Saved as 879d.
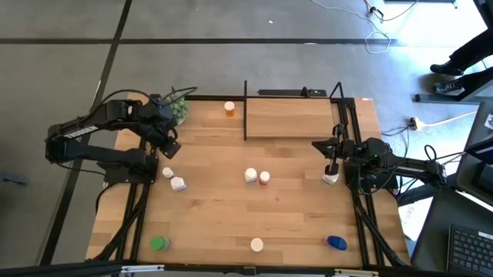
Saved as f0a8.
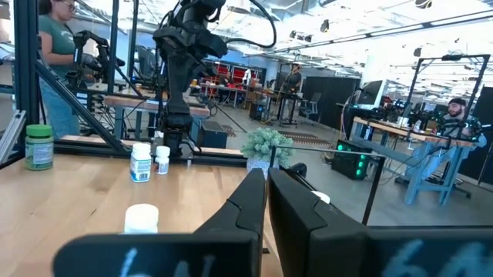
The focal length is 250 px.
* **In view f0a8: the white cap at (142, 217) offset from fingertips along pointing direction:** 15.3 centimetres
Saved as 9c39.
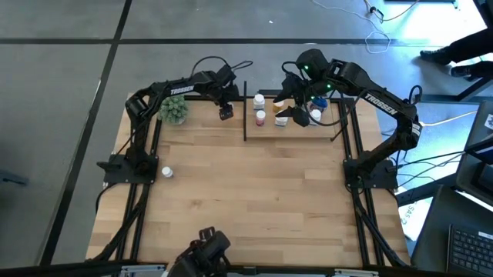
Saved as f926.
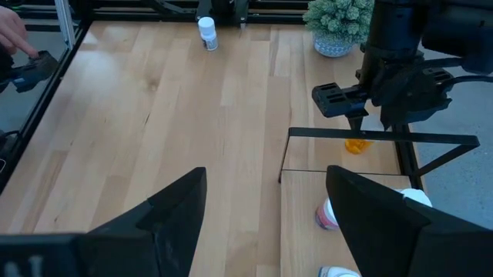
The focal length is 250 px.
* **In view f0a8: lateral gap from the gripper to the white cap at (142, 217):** Left: 13.7 centimetres
